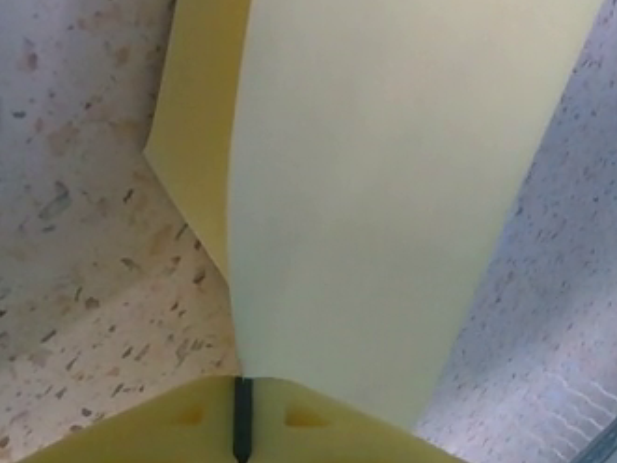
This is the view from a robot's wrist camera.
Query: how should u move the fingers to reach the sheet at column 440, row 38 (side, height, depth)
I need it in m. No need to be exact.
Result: 0.03 meters right, then 0.03 meters up, then 0.05 meters forward
